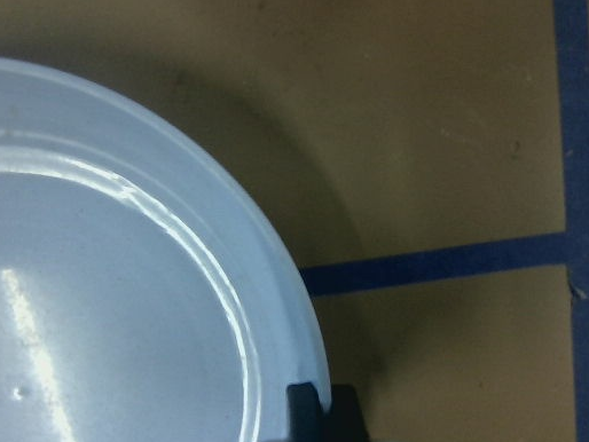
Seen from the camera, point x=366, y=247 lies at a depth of 16.2 cm.
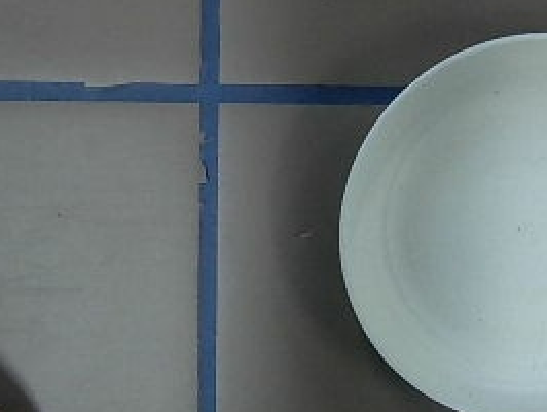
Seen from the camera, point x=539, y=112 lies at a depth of 49.1 cm.
